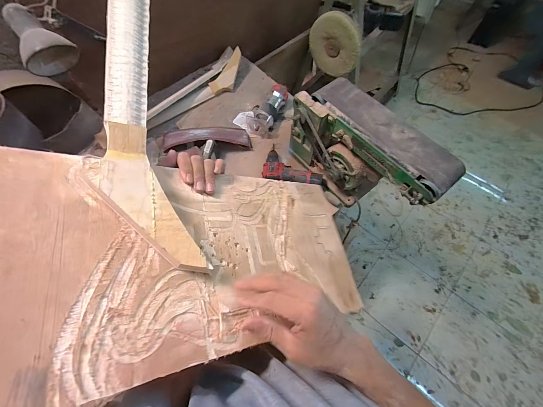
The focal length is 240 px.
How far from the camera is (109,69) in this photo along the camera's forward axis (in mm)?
339

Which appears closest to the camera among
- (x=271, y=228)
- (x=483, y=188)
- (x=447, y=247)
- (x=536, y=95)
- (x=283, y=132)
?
(x=271, y=228)

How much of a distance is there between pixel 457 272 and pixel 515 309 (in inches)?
11.61

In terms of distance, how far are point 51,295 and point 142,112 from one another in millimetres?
250

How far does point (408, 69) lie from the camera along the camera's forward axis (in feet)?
6.531

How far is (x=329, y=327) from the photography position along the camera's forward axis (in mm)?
260

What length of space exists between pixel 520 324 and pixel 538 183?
917 mm

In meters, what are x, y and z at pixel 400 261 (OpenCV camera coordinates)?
(0.745, 0.331, 1.407)

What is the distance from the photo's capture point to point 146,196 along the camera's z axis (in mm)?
303

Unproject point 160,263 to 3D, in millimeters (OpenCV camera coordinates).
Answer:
(-137, 74, 301)

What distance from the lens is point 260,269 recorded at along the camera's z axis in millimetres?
371

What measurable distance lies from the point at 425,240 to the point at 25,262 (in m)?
1.690

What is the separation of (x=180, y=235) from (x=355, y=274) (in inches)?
50.00

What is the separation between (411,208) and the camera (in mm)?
1495

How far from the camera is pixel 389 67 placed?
167.2cm

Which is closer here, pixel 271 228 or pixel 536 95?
pixel 271 228

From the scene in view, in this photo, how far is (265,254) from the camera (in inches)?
15.31

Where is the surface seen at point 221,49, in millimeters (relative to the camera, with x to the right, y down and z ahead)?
(-221, -682, 1079)

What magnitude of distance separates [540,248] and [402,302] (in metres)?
0.842

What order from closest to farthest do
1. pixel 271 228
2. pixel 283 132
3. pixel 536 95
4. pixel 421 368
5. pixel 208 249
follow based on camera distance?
pixel 208 249 → pixel 271 228 → pixel 283 132 → pixel 421 368 → pixel 536 95

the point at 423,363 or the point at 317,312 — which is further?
the point at 423,363

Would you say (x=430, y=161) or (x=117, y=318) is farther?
(x=430, y=161)

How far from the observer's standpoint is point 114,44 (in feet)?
1.133
